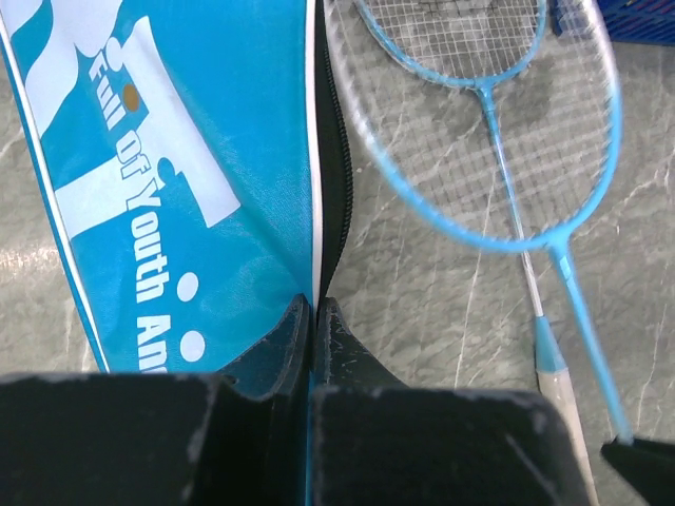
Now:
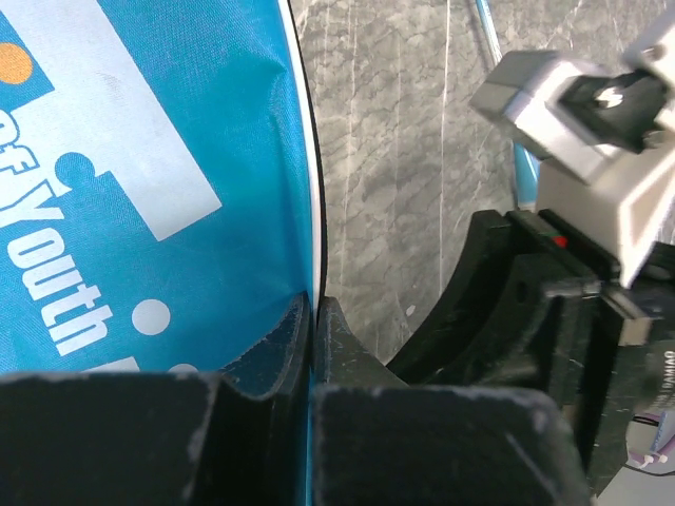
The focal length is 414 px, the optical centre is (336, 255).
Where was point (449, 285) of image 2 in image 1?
hidden
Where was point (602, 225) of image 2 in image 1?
hidden
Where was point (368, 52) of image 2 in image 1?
[412, 250]
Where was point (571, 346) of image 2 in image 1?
out of view
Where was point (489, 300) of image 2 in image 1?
hidden
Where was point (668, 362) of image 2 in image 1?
out of view
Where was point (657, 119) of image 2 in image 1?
hidden
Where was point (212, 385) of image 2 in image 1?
on the gripper
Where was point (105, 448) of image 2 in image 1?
on the gripper
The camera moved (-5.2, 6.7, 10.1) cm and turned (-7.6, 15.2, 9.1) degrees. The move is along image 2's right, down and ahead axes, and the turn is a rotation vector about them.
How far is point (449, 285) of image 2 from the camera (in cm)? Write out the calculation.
Match in image 1: hidden, so can't triangulate
Depth ≈ 17.4 cm
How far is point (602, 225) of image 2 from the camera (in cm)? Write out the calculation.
Match in image 1: hidden, so can't triangulate
Depth ≈ 12.7 cm
